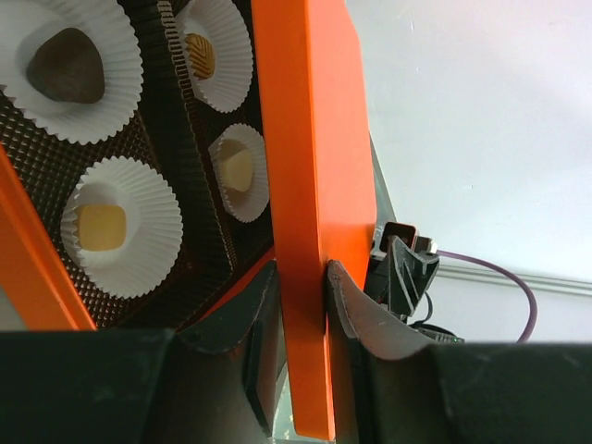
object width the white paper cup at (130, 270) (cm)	7.1
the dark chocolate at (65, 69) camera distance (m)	0.170
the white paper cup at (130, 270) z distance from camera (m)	0.206
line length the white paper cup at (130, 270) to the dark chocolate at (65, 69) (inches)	4.2
